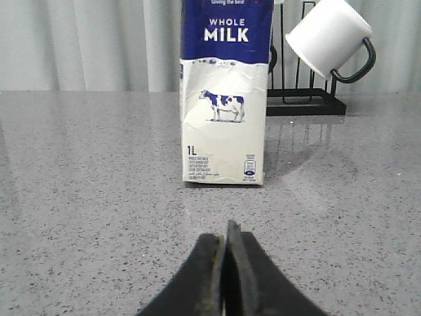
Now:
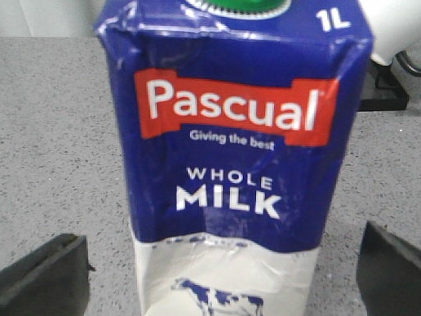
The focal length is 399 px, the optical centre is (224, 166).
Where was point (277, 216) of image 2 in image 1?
[247, 40]
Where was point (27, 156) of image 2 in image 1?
[92, 129]
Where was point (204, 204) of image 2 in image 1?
[216, 40]
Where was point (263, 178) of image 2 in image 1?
[240, 19]
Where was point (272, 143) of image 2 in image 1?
[243, 0]
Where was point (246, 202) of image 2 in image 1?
[234, 35]
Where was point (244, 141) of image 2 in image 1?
[232, 2]
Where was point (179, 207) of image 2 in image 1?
[205, 39]
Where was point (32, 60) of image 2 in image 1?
[87, 99]
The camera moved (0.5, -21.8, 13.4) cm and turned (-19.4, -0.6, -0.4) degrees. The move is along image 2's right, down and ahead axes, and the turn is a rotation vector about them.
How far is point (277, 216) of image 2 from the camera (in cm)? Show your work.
Match in image 1: (247, 40)
Lens distortion: small
Without the rotation = (247, 40) rotated by (19.4, 0.6, 0.4) degrees = (258, -134)
Shift in y = -134 - 216 = -350 px
Pixels from centre = -134 - 166 = -300 px
Depth = (focal length × move down - pixels from centre × move ahead) / shift = (399 × (-21.8) - (-300) × 13.4) / (-350) = (-8698.2 - (-4020)) / (-350) = -4678.2 / (-350) = 13.4 cm
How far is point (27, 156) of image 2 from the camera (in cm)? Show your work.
Match in image 1: (92, 129)
Lens distortion: small
Without the rotation = (92, 129) rotated by (19.4, 0.6, 0.4) degrees = (85, -18)
Shift in y = -18 - 156 = -174 px
Pixels from centre = -18 - 166 = -184 px
Depth = (focal length × move down - pixels from centre × move ahead) / shift = (399 × (-21.8) - (-184) × 13.4) / (-174) = (-8698.2 - (-2465.6)) / (-174) = -6232.6 / (-174) = 35.8 cm
